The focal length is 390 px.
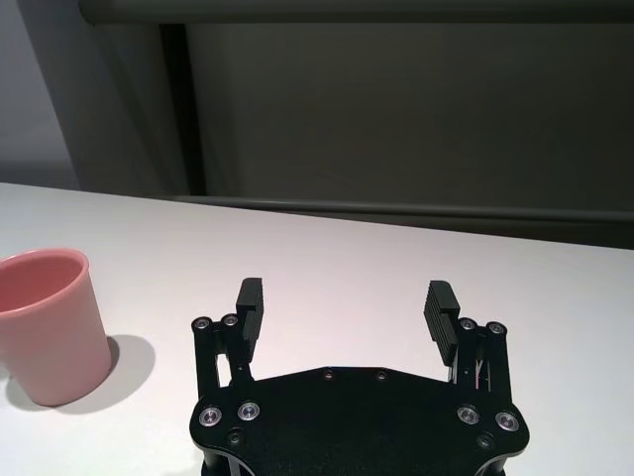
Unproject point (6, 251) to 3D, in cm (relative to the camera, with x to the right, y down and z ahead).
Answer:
(-33.3, 1.0, 41.1)

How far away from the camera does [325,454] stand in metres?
0.09

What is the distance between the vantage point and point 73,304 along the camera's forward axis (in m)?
0.23

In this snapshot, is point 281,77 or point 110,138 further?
point 281,77

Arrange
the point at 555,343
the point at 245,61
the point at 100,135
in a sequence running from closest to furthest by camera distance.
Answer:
1. the point at 555,343
2. the point at 100,135
3. the point at 245,61

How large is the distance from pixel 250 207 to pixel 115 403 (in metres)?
0.58

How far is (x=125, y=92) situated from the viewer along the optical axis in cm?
73.0

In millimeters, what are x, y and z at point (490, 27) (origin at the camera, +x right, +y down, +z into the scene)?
(332, -416, 749)

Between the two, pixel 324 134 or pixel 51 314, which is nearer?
pixel 51 314

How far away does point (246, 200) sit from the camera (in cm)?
80.1

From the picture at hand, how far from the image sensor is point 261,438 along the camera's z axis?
0.10m

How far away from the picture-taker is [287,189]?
0.98 meters

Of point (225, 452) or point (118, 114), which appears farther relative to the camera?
point (118, 114)

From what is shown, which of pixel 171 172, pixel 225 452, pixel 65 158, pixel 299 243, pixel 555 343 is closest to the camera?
pixel 225 452

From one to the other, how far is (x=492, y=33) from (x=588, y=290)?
608mm

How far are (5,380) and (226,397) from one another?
0.26 metres

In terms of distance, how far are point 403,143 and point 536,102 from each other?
0.28 metres

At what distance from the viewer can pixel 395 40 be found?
2.557 feet

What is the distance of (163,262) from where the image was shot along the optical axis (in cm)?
39.5

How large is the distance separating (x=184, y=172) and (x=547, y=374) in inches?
36.71

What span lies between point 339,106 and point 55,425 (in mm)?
772

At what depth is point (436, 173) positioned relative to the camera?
0.91 m

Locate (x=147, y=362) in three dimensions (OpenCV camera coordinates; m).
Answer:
(-0.125, 0.087, 0.283)
